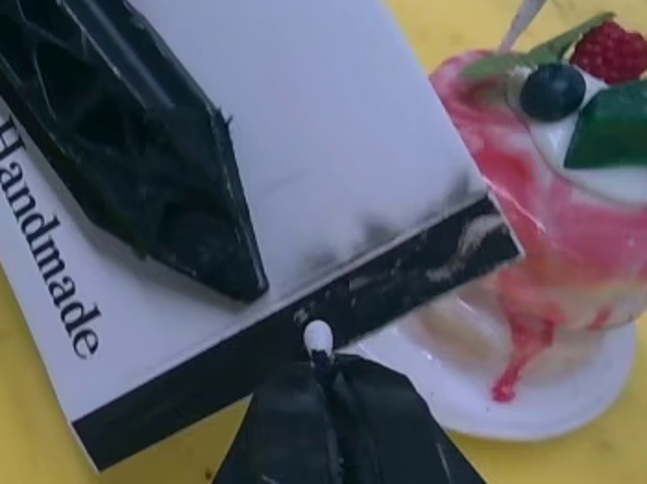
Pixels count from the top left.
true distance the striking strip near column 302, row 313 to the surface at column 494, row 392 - 10.3 centimeters
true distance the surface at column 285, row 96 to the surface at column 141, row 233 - 3.3 centimeters
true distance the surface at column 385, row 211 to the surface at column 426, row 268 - 1.1 centimeters
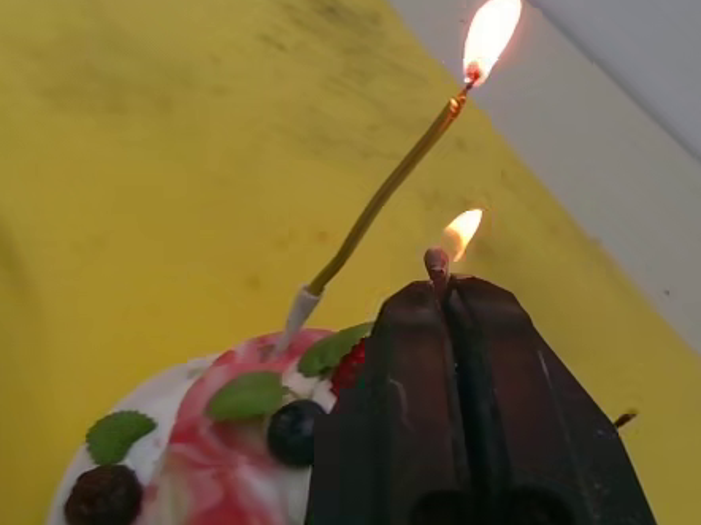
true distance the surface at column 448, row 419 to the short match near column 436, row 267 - 4.6 centimeters
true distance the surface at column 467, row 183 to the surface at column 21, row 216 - 24.4 centimeters
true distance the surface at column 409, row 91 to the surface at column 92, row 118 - 21.5 centimeters
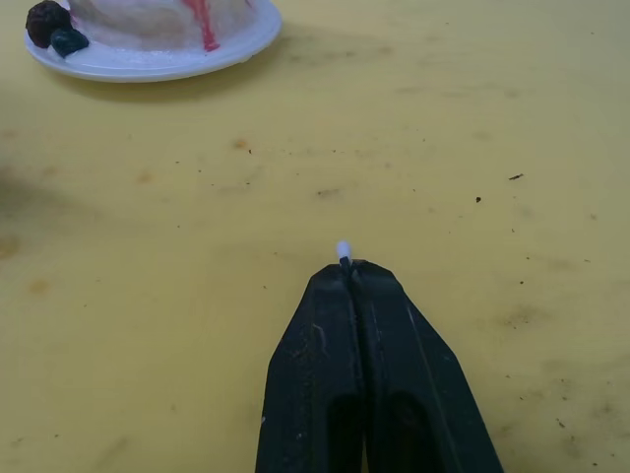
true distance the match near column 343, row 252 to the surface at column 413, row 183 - 4.2 centimeters
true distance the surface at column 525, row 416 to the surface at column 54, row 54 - 21.9 centimeters
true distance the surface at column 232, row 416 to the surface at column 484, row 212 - 9.7 centimeters
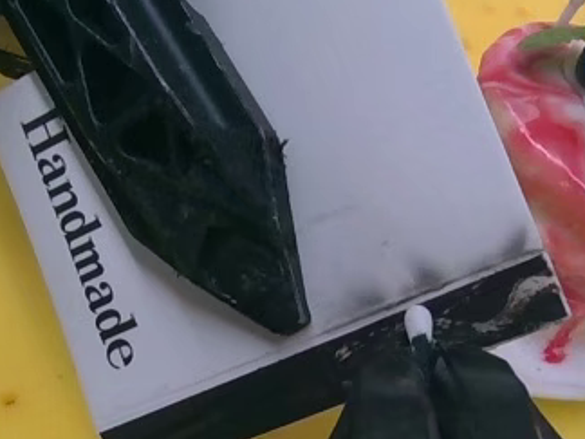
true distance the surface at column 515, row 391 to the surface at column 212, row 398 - 6.1 centimeters
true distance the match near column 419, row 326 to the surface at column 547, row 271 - 2.2 centimeters
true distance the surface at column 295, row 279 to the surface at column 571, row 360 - 12.2 centimeters
